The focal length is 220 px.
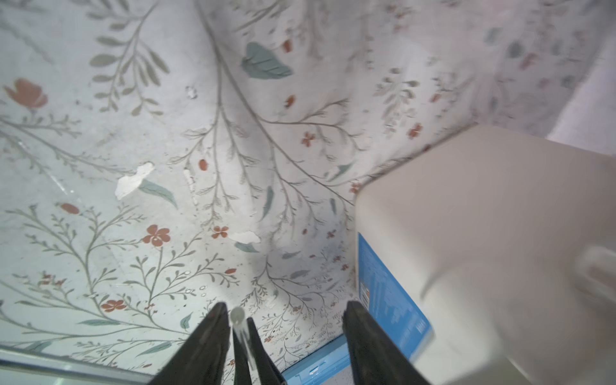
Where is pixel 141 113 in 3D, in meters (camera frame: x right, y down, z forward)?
(-0.079, -0.039, 0.116)

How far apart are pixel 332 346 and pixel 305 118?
0.53 meters

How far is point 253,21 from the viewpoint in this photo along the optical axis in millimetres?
115

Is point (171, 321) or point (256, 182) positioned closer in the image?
point (256, 182)

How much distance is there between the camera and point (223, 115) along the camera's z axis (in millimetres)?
134

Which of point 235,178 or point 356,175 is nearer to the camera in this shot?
point 235,178

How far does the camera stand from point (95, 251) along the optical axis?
0.15m

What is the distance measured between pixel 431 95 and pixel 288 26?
155 mm

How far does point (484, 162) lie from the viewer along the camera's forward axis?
0.20 metres

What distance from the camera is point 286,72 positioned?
0.14 m

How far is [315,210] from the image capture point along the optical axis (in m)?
0.22

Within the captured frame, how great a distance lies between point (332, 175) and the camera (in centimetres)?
20.3

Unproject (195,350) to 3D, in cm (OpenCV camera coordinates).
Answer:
(-3.0, 4.8, 6.9)

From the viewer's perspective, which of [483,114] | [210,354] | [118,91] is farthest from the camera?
[483,114]

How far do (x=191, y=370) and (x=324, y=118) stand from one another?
0.15m

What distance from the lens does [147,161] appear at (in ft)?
0.43

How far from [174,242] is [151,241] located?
0.62 inches

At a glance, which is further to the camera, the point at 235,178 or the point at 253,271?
the point at 253,271

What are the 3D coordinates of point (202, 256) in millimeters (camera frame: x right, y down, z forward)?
(-77, 55, 191)

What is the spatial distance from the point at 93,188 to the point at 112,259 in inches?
2.30

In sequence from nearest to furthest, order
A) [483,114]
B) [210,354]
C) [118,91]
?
[210,354], [118,91], [483,114]

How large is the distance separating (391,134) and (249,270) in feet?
0.63

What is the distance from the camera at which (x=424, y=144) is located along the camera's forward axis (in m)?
0.24
